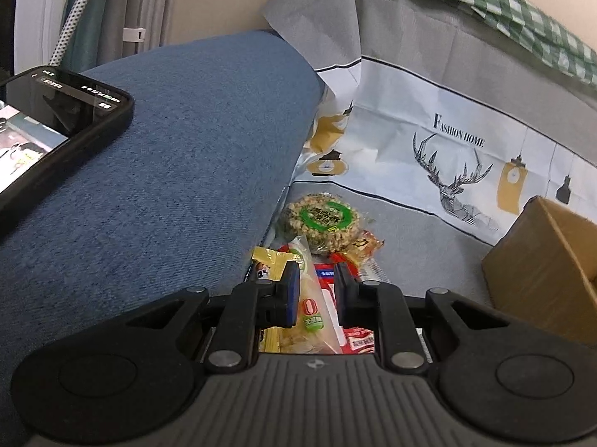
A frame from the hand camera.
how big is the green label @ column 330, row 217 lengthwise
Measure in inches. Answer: 2.3
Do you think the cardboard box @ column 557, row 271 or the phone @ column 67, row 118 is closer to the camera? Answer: phone
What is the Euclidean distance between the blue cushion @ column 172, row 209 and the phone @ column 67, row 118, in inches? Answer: 2.4
